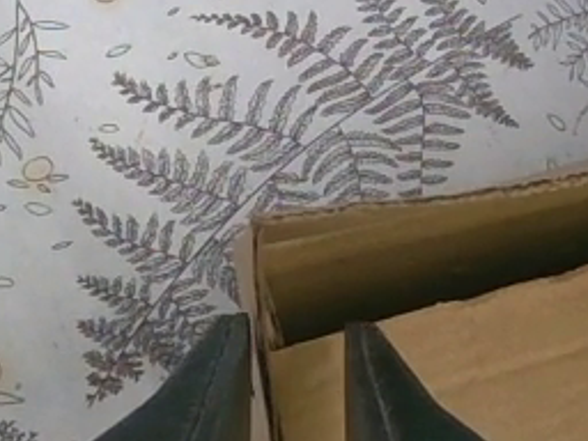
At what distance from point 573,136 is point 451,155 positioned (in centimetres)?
3.7

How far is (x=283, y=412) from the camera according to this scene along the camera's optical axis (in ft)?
0.541

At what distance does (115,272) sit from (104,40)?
6.6 cm

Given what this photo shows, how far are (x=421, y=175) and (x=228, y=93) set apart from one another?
0.059 metres

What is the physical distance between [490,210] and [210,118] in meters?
0.113

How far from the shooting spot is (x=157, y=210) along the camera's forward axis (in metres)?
0.271

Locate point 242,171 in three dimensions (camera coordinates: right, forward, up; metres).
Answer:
(-0.014, 0.275, 0.014)

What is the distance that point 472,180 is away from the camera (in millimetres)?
280

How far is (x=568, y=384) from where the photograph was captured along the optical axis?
6.94 inches

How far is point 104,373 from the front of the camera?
10.26 inches

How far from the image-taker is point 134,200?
0.889 feet

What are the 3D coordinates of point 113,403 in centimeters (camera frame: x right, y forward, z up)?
(-4.7, 25.9, -4.8)

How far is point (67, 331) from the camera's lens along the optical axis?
0.262 metres

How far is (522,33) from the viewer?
0.291 m

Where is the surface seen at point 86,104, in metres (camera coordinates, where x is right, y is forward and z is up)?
(-0.057, 0.275, 0.032)

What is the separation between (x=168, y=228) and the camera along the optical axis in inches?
10.63
